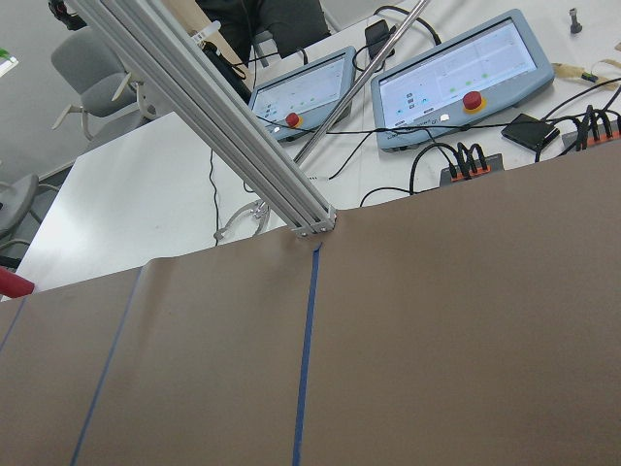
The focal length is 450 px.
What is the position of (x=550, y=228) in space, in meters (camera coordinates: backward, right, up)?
(-0.485, 0.258, 0.003)

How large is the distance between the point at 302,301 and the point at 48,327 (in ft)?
2.045

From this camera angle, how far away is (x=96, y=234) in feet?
4.148

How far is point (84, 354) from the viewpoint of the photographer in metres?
0.805

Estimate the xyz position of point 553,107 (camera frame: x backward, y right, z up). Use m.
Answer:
(-0.690, 0.373, 0.191)

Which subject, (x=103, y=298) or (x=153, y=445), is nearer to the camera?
(x=153, y=445)

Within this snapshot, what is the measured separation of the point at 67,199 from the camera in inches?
59.56

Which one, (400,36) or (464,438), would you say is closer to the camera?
(464,438)

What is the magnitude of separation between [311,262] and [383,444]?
0.857 feet

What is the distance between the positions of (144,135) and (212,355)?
1049 mm

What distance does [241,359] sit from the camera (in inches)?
24.08

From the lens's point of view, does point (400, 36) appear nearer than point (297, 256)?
No

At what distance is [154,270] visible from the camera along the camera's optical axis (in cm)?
82.8

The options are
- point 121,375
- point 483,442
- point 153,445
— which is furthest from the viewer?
point 121,375

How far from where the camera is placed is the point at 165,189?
1.200 meters

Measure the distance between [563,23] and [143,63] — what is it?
71.2cm

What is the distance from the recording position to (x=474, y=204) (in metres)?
0.550

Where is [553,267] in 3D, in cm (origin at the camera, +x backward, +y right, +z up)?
(-46.2, 24.9, -3.7)

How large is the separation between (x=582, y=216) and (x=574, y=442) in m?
0.226

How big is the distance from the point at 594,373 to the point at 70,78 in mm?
2782

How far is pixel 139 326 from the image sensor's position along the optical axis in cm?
76.6

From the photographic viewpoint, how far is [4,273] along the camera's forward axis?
1225mm

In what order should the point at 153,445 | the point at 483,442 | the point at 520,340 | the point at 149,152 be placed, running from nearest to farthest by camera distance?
the point at 483,442 < the point at 520,340 < the point at 153,445 < the point at 149,152
